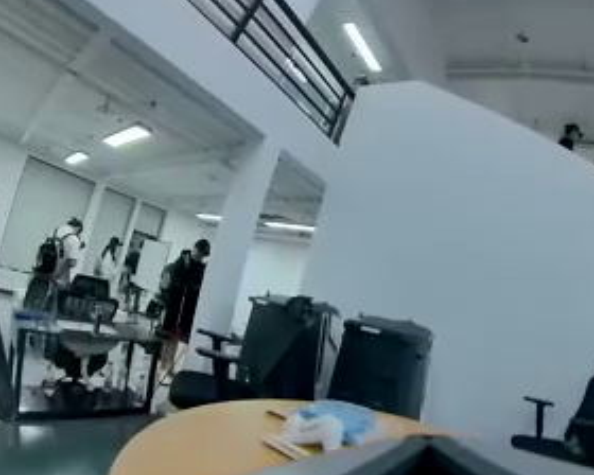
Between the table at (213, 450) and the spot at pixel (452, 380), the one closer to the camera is the table at (213, 450).
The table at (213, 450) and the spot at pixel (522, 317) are 2.16 m apart.
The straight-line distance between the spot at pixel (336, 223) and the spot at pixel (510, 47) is 4.59 m.
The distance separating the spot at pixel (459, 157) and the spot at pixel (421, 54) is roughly 3.25 m.
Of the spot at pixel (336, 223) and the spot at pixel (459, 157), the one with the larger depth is the spot at pixel (336, 223).
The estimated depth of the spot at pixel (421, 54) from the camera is 4.75 m.
